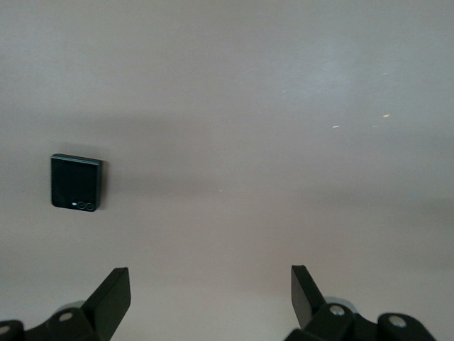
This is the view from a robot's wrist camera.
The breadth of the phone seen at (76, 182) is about 73 mm.
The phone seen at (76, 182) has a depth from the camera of 414 mm.
